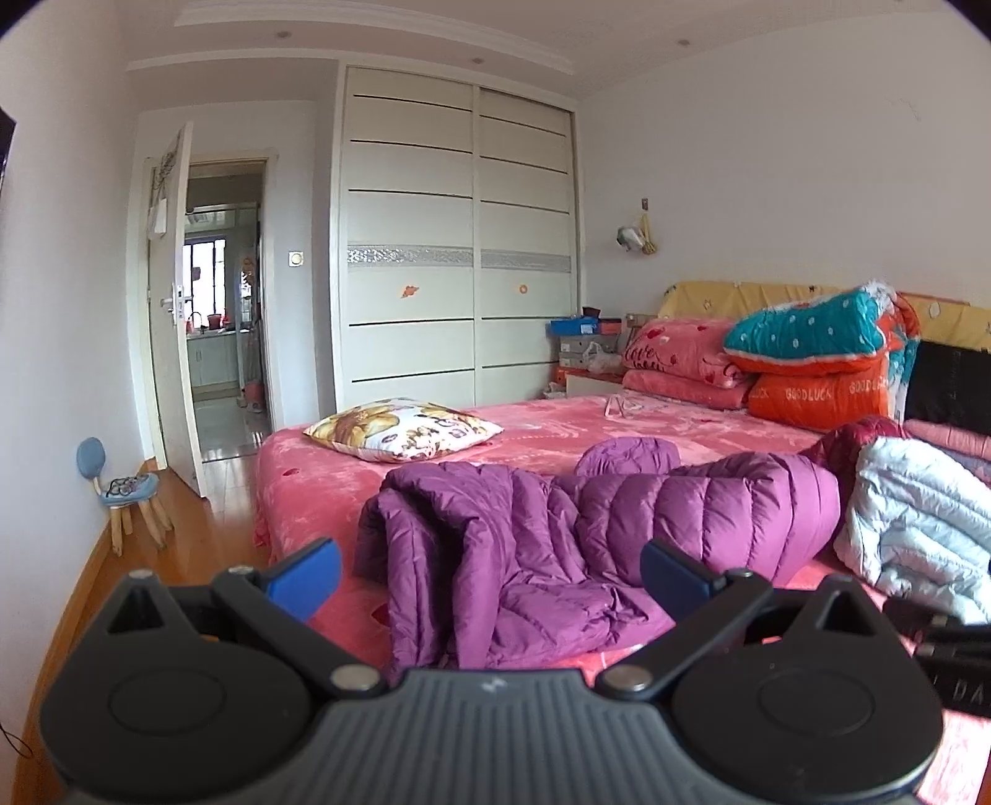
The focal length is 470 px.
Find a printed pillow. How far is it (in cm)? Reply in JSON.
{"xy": [401, 428], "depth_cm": 99.4}
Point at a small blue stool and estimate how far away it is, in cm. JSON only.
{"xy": [139, 490], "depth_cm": 136.0}
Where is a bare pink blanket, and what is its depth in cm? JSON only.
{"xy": [314, 490], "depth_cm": 85.5}
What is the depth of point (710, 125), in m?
1.770
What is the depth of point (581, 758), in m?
0.045
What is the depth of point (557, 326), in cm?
271.1
